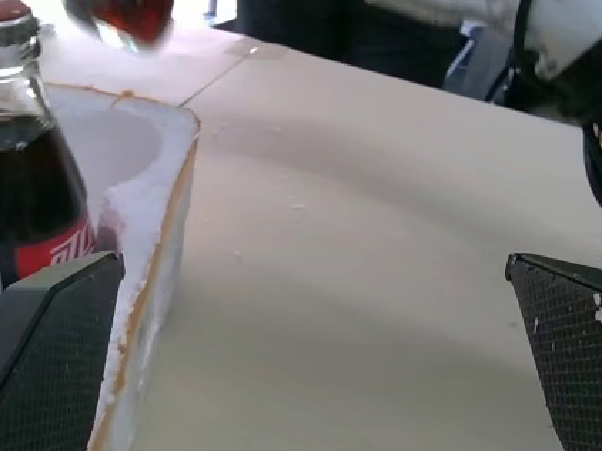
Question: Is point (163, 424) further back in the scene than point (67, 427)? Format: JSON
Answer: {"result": true}

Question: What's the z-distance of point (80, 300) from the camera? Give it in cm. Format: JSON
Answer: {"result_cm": 8.1}

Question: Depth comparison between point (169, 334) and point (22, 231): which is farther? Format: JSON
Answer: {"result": "point (169, 334)"}

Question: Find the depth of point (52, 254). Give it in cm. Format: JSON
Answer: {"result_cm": 19.7}

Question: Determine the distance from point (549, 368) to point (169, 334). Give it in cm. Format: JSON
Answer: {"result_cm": 24.0}

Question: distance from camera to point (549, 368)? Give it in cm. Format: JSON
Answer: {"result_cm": 9.2}

